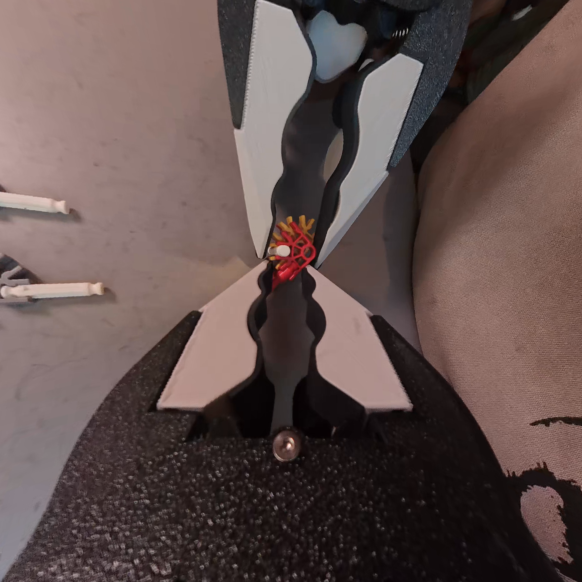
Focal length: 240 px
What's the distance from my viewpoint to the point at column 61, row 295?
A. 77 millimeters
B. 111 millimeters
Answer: B. 111 millimeters
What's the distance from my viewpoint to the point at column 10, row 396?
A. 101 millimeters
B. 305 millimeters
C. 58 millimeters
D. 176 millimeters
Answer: A. 101 millimeters
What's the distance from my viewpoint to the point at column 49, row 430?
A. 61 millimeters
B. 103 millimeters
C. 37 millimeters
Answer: B. 103 millimeters
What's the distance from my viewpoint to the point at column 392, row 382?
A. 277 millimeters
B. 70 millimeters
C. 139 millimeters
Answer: B. 70 millimeters
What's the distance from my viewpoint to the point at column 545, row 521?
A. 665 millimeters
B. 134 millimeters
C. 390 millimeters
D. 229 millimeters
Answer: B. 134 millimeters
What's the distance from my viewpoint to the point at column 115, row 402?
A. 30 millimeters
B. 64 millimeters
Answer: B. 64 millimeters
